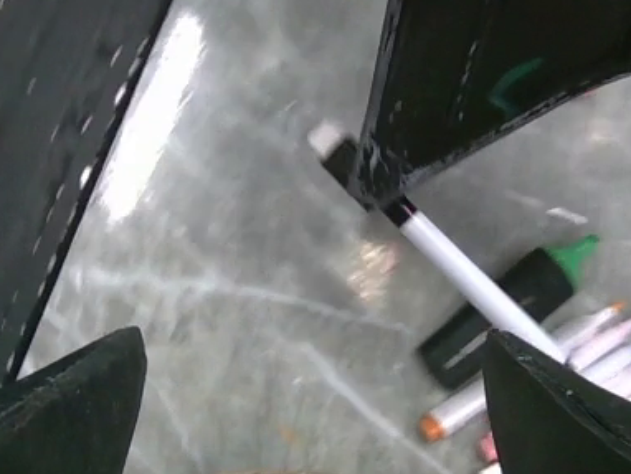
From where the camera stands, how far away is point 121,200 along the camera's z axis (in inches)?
10.80

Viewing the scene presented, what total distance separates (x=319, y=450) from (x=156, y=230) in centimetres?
11.5

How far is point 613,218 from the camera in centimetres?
30.8

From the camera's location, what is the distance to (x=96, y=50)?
281mm

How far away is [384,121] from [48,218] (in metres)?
0.152

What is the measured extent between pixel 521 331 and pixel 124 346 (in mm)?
121

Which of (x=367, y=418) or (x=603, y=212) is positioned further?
(x=603, y=212)

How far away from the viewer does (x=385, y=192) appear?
0.197 metres

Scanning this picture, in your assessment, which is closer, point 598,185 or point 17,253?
point 17,253

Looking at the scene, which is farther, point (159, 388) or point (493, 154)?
point (493, 154)

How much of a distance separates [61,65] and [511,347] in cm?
22.9

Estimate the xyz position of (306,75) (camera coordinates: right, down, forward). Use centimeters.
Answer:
(-0.4, -7.2, 29.5)

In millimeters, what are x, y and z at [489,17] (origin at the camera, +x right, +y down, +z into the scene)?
(45, -56, 168)

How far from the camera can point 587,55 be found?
0.162 metres

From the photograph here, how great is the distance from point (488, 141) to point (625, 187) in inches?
6.48

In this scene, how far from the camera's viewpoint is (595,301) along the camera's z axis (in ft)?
0.983

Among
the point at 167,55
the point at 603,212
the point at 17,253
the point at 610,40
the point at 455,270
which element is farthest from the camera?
the point at 603,212

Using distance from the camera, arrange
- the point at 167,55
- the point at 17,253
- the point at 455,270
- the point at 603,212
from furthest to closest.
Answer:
the point at 603,212 > the point at 167,55 > the point at 17,253 > the point at 455,270

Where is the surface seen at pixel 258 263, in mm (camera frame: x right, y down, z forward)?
(-24, 12, 279)

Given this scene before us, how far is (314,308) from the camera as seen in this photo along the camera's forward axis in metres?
0.279

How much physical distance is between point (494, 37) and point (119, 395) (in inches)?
4.97

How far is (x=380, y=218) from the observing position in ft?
0.952

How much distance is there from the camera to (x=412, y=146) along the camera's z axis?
18.9 cm
